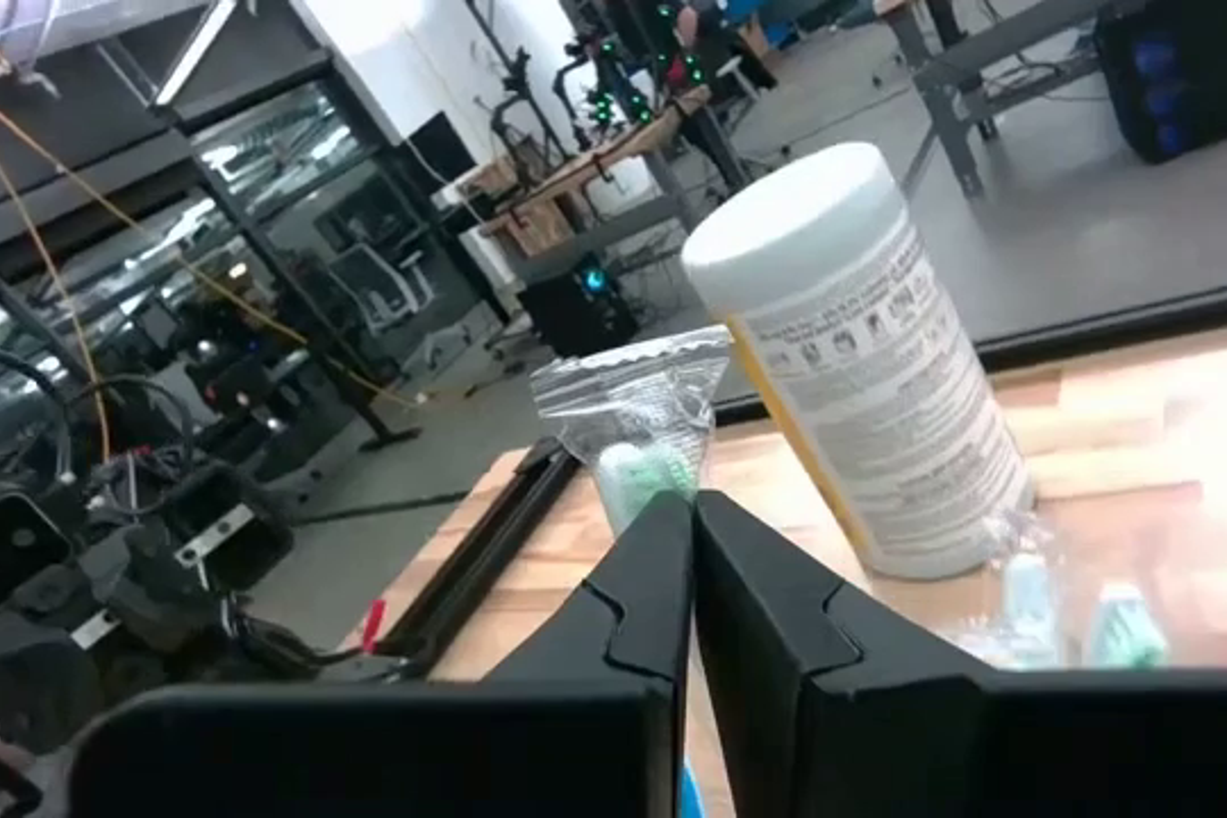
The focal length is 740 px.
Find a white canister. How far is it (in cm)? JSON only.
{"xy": [805, 260], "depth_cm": 32.0}
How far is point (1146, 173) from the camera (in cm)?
233.5
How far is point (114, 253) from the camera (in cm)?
408.3
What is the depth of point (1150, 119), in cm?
228.1
